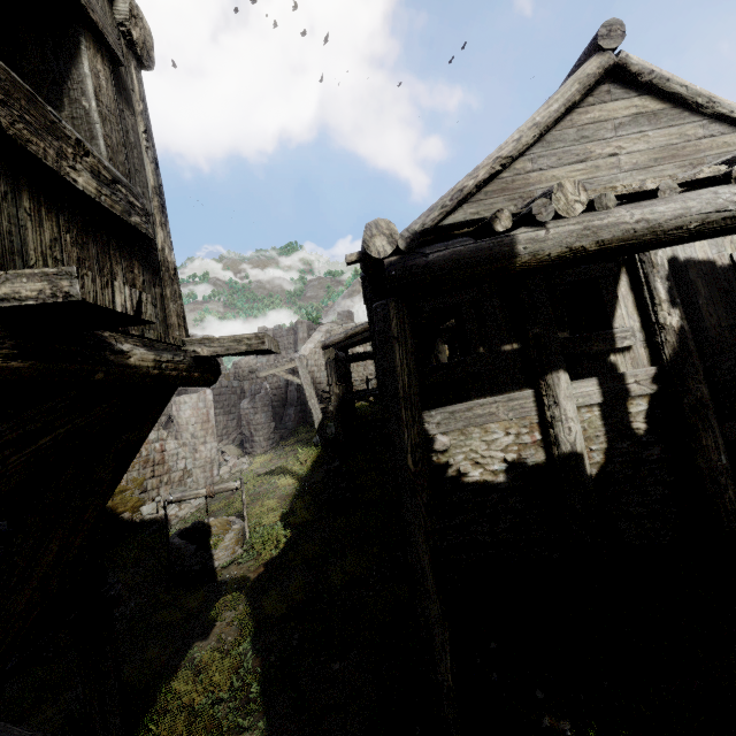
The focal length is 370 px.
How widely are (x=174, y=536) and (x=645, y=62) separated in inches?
574

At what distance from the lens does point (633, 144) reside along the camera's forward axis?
21.0 ft

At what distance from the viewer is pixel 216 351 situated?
272cm

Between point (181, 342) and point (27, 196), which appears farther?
point (181, 342)

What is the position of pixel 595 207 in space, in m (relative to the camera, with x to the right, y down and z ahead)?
(2.65, -1.87, 4.30)

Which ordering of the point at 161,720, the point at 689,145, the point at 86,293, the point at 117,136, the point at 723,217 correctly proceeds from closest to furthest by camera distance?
1. the point at 86,293
2. the point at 117,136
3. the point at 723,217
4. the point at 161,720
5. the point at 689,145

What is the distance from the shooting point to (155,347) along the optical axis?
2.31 metres

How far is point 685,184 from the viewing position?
457 centimetres

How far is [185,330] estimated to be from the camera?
287 cm

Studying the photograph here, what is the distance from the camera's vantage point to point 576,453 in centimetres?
573

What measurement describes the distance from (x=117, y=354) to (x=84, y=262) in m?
0.53

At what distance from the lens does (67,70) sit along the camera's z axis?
7.20 ft

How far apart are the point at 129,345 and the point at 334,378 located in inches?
543

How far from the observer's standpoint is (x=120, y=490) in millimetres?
13820

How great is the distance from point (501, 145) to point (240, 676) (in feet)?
32.1

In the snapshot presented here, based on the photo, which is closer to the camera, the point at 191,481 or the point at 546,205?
the point at 546,205

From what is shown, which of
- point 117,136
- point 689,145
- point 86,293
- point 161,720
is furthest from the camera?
point 689,145

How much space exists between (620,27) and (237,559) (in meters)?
13.8

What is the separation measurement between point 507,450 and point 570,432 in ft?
3.23

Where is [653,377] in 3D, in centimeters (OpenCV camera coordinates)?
(471, 16, 607)

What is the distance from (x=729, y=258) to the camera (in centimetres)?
627

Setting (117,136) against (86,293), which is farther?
(117,136)

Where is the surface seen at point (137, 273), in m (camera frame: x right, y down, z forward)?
(-1.52, -0.62, 2.42)
